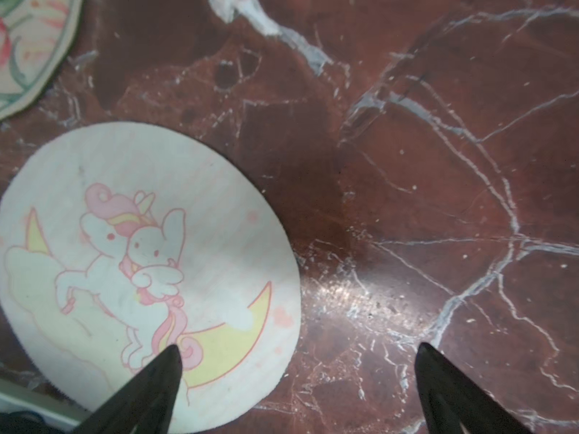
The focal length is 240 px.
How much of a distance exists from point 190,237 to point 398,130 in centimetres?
11.9

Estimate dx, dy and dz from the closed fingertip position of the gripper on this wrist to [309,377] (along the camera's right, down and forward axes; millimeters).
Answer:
(9, 41, 52)

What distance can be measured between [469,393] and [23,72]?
0.22 metres

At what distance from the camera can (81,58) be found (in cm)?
12.2

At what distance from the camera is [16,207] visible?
0.454 feet

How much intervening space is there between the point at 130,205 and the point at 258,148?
75mm

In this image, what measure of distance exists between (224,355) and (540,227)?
18.4 cm

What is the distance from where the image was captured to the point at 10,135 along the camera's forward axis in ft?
0.43

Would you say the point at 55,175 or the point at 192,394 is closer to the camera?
the point at 55,175

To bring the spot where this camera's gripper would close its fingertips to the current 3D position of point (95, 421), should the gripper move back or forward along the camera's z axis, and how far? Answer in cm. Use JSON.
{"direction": "back", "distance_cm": 3.3}

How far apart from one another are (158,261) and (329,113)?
0.12m

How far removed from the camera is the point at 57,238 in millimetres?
140

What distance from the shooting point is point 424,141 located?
0.382 ft

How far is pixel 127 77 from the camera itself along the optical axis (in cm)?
12.2

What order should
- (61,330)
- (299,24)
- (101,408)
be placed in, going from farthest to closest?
(61,330) > (299,24) > (101,408)

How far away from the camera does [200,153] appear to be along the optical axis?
125 mm

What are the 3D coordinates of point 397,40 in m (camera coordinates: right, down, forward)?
(0.049, -0.075, 0.109)

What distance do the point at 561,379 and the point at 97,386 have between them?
280 mm

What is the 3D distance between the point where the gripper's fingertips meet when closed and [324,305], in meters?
0.05

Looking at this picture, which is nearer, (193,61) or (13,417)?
(193,61)

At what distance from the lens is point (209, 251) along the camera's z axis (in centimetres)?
13.5

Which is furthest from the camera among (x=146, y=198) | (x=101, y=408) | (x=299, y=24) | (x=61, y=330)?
(x=61, y=330)

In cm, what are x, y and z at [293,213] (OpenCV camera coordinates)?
(0.2, -0.2, 12.9)

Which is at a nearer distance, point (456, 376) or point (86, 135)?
point (456, 376)

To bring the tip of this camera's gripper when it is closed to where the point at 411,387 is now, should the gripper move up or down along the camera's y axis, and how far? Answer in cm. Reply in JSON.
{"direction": "down", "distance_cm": 4.6}

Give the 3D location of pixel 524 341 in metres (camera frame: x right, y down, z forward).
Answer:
(0.133, 0.066, 0.133)

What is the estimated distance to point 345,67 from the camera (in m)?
0.11
